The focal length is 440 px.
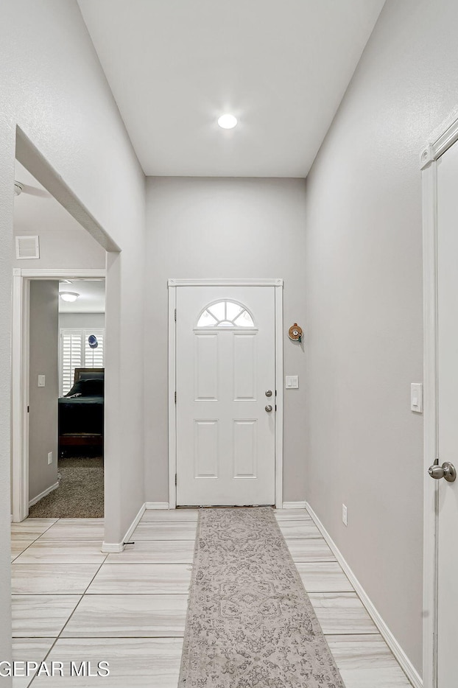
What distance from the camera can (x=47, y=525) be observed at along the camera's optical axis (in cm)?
345

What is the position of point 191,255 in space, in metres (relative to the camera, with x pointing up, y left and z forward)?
(0.78, 0.33, 3.87)

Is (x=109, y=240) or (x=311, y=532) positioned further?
(x=311, y=532)

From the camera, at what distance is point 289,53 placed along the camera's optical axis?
7.80ft

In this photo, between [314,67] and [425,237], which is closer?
[425,237]

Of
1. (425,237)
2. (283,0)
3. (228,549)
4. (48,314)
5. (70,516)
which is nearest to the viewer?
(425,237)

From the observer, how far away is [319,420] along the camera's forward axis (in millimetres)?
3342

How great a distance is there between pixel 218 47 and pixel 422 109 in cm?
124

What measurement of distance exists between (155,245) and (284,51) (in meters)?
1.91

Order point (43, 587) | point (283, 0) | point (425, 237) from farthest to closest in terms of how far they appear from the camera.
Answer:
point (43, 587), point (283, 0), point (425, 237)

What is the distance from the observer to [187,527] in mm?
3334

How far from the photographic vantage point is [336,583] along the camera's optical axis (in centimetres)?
246

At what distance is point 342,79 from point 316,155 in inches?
36.2

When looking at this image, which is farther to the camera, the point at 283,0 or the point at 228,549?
the point at 228,549

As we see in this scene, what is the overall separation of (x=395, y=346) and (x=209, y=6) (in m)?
1.80

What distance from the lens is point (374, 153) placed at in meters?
2.18

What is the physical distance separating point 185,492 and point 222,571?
125 cm

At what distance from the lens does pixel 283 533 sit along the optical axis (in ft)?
10.5

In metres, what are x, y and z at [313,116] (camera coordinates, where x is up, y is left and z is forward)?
(1.54, -0.57, 2.96)

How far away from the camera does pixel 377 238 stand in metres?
2.15

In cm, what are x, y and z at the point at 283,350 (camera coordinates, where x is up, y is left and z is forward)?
(-6, -49, 386)

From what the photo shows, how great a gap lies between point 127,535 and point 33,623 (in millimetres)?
1022

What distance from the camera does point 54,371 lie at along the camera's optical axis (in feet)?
15.2
